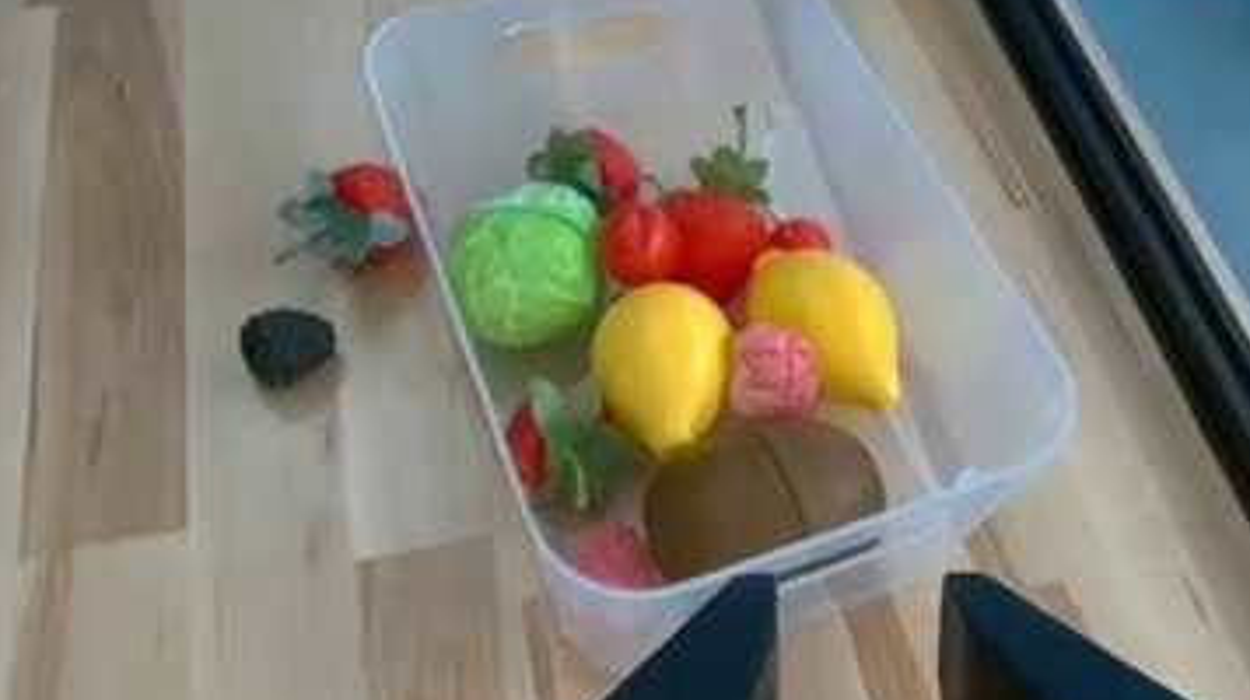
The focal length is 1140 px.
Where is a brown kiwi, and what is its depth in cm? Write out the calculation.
Pixel: (765, 488)
Edge pixels: (646, 529), (860, 444)
Span in pixels = √((860 - 646)² + (529 - 444)²) = 230 px
True span ≈ 6.4 cm
Distance from the camera = focal length × true span / span in pixels = 1140 × 6.4 / 230 = 31.7 cm
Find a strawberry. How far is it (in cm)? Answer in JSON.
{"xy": [344, 215], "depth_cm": 35.4}
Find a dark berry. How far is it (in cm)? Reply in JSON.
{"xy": [285, 344], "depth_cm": 33.5}
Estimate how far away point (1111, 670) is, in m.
0.082
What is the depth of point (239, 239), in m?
0.372
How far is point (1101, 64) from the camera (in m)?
0.446
